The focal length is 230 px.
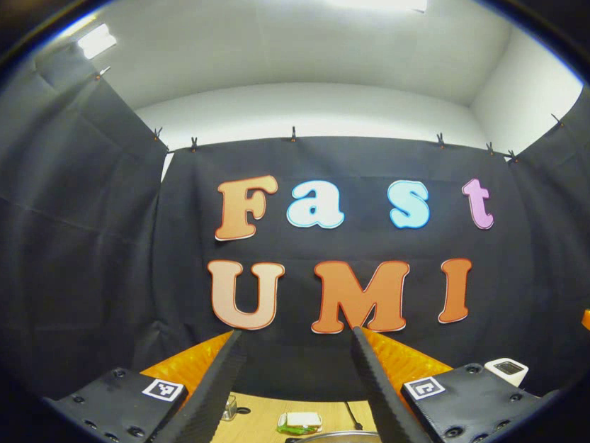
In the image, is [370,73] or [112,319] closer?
[112,319]

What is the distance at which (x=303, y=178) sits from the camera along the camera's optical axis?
3.072 ft

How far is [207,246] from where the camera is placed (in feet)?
2.878

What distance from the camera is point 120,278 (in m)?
0.598

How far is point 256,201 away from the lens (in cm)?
91.7

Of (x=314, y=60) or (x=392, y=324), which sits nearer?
(x=392, y=324)

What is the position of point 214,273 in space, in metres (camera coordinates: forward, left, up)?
(0.836, 0.320, -0.230)

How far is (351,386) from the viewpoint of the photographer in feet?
2.088

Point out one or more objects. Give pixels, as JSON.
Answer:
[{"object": "small jar", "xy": [229, 407]}, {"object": "wooden table", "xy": [250, 432]}, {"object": "black cable", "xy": [355, 422]}]

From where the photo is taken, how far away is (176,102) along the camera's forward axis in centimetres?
169.3

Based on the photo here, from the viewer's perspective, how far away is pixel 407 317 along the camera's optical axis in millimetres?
704

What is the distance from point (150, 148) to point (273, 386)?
49.96 inches

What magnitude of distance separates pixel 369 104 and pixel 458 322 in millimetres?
1776

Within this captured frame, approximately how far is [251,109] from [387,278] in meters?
1.618

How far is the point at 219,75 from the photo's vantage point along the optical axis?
162.3 cm

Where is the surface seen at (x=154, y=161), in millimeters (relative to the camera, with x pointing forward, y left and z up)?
(858, 640, 319)

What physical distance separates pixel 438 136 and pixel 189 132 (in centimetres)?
170.5

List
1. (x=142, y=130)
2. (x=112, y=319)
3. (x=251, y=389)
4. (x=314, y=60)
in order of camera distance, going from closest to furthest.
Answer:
(x=112, y=319) → (x=251, y=389) → (x=142, y=130) → (x=314, y=60)
